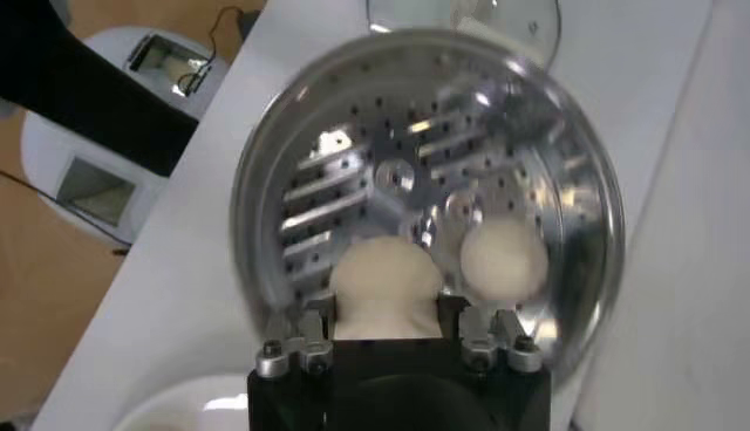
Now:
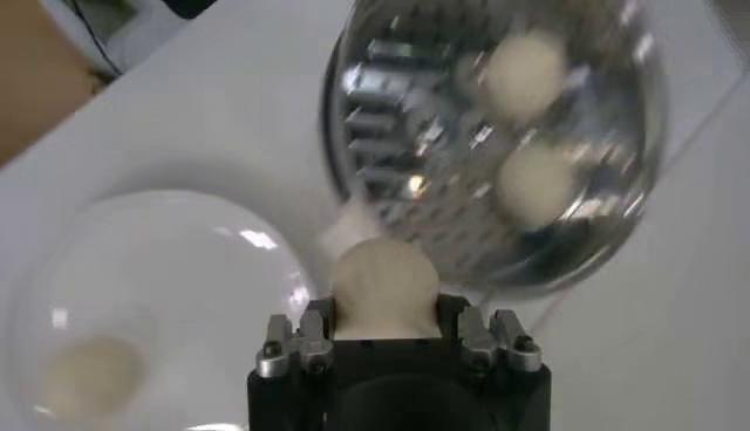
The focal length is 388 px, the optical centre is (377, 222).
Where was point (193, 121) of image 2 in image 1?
[175, 310]
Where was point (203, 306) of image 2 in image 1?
out of view
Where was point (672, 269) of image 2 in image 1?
[723, 251]
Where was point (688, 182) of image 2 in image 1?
[698, 149]
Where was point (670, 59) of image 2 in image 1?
[619, 37]
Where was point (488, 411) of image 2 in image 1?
on the gripper
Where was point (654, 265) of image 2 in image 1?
[699, 254]
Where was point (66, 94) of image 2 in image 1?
[106, 274]
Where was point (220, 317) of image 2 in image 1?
out of view
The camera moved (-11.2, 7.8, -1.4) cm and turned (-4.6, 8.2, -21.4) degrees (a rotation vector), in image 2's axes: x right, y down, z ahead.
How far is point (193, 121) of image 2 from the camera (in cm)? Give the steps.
Match in image 1: (175, 310)
Lens distortion: small
Corrected for the turn = (175, 310) rotated by (4.6, -8.2, 21.4) degrees = (86, 188)
Disparity in x = 86 − 193 = -107 px
Pixels from centre = 86 − 377 = -291 px
Depth = (focal length × move right − pixels from centre × move ahead) ÷ disparity = (388 × (-11.2) − (-291) × (-1.4)) ÷ (-107) = (-4345.6 − 407.4) ÷ (-107) = -4753 ÷ (-107) = 44.4 cm
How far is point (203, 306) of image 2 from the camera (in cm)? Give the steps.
Match in image 1: out of view, so can't triangulate
Estimated depth ≈ 44.1 cm
